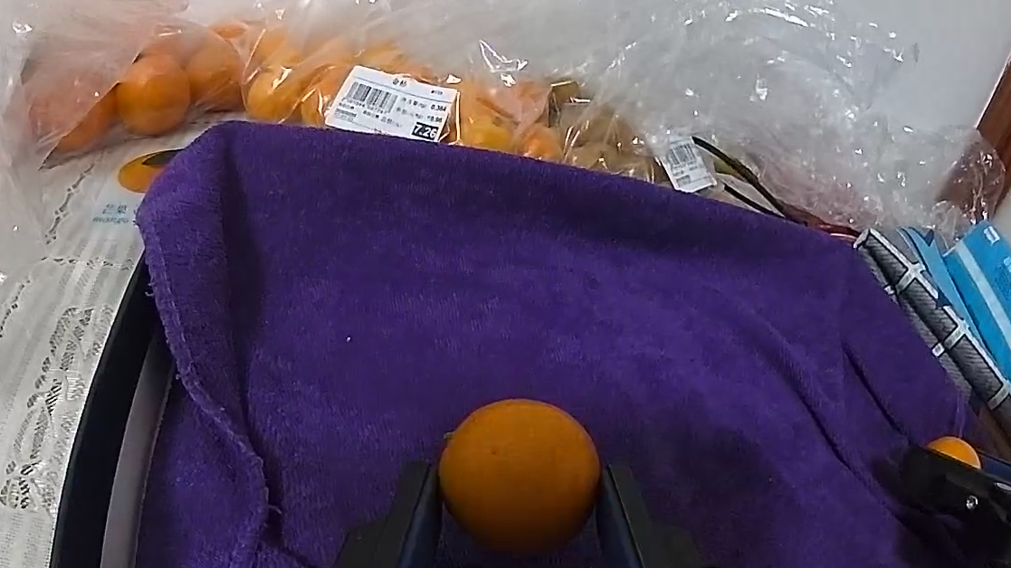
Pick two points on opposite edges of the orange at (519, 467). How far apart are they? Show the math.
Physical span: about 3.2 cm
Opposite edges: (503, 549), (533, 401)
Span in the image = sqrt((533 - 503)^2 + (549 - 401)^2) = 151 px
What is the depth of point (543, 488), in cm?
10.7
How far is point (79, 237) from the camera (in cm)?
16.1
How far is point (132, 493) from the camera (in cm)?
10.2
